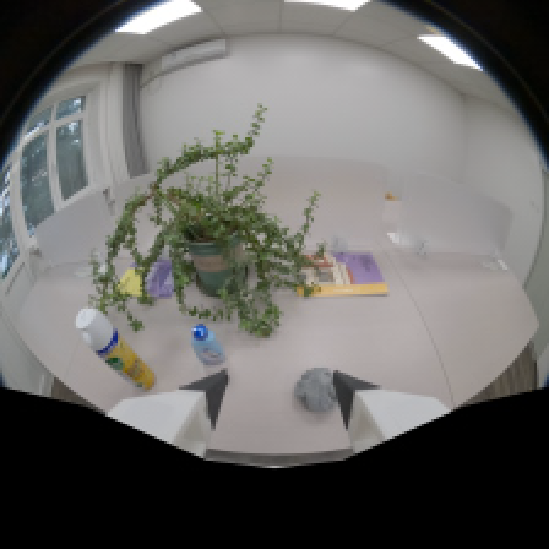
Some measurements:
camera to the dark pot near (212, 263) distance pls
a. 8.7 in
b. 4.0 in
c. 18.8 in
c.

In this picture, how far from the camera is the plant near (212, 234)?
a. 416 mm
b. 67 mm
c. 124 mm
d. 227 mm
a.

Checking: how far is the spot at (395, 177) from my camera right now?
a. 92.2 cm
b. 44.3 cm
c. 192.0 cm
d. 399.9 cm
c.

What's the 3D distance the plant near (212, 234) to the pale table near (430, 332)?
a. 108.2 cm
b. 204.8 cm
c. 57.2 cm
c.

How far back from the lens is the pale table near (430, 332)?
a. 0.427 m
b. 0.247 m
a.

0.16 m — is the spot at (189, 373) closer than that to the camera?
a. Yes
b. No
b.

